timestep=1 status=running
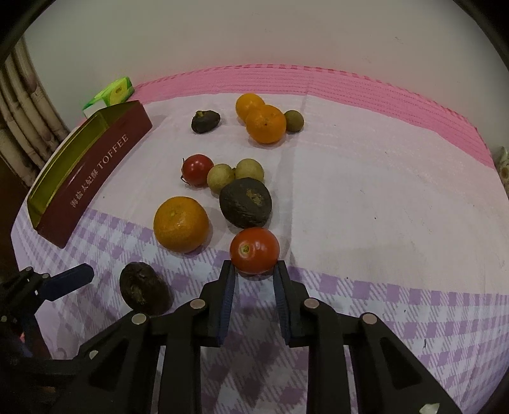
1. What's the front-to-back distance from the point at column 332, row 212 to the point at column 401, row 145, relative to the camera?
33 millimeters.
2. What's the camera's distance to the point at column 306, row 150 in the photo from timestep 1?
182 millimeters.
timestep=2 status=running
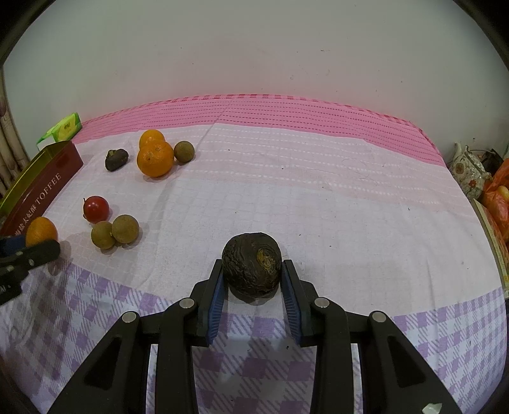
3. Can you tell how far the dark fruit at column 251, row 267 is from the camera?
102 millimeters.
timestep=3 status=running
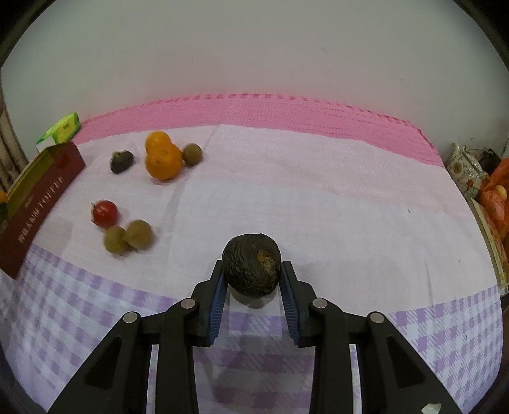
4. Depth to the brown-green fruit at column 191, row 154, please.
198 millimeters.
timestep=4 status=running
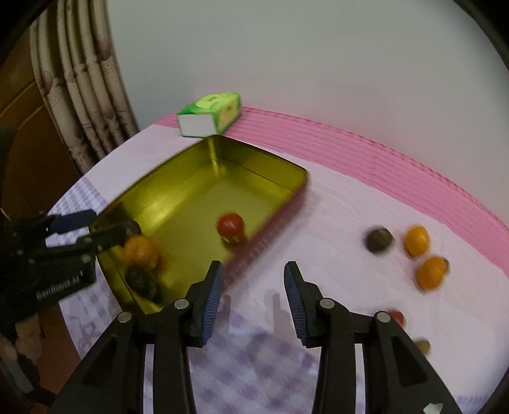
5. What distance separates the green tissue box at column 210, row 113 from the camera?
332 millimeters.
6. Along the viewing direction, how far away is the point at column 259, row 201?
254 millimeters.
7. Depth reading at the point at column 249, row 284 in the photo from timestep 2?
101 millimeters.
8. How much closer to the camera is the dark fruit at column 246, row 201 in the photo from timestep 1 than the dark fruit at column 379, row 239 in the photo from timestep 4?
56 millimeters.
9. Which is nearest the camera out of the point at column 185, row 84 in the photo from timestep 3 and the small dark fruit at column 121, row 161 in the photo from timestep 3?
The small dark fruit at column 121, row 161 in the photo from timestep 3.
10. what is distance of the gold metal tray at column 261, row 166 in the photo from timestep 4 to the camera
267 millimeters.
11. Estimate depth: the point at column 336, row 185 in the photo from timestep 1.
157 millimeters.
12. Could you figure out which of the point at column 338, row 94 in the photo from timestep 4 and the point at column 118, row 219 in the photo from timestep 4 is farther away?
The point at column 338, row 94 in the photo from timestep 4.
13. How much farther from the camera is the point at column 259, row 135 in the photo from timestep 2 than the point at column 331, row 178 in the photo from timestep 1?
83 millimeters.
